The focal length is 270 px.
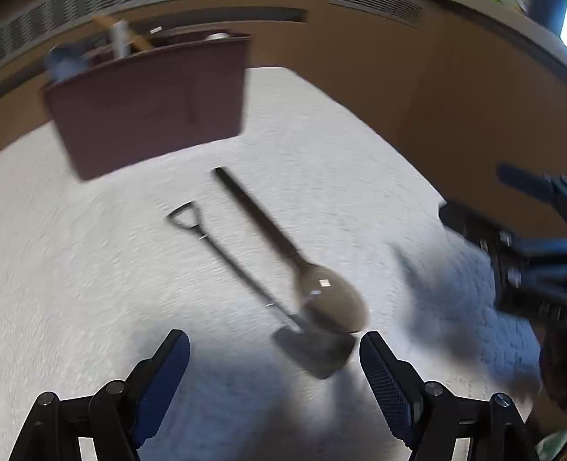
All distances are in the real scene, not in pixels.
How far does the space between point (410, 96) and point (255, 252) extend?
0.75 meters

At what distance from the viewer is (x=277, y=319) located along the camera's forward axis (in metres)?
0.15

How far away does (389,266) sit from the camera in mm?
181

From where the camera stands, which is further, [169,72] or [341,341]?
[169,72]

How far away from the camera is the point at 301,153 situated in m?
0.25

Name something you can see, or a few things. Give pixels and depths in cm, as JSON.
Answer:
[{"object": "spoon", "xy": [318, 290], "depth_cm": 15.5}, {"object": "small shovel-shaped utensil", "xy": [321, 351], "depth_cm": 13.8}]

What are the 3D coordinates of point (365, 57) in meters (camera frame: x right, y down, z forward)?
(0.190, -0.404, 0.503)

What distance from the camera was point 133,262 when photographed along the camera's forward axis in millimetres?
159

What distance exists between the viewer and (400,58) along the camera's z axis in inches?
21.00

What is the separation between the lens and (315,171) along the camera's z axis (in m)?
0.24

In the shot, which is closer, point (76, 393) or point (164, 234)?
point (76, 393)

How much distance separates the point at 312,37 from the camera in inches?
16.56

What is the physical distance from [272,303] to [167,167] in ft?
0.51

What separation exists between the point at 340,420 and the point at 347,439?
0.01 meters

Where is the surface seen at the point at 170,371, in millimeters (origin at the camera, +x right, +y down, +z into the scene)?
(-42, 52, 82)

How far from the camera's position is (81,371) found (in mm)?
107

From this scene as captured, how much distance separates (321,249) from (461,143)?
677 millimetres

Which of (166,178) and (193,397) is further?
(166,178)
